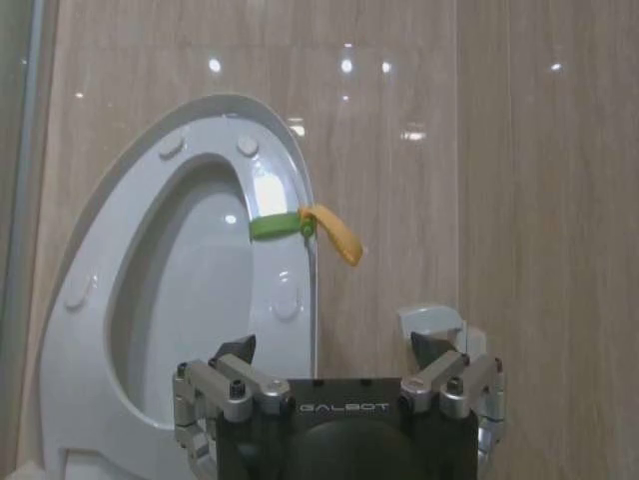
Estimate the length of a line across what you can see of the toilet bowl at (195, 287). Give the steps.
True size ≈ 35.7 cm
Opposite edges: (56, 287), (316, 287)
Size in the image = 316 − 56 = 260 px
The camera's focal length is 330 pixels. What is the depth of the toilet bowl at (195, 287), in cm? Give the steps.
Distance = focal length × true size / size in the image = 330 × 35.7 / 260 = 45.3 cm
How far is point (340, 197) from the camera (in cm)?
79.6
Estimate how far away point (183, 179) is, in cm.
50.8
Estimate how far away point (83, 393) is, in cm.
41.7
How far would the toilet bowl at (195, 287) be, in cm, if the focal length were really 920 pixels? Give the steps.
Distance = focal length × true size / size in the image = 920 × 35.7 / 260 = 126.3 cm
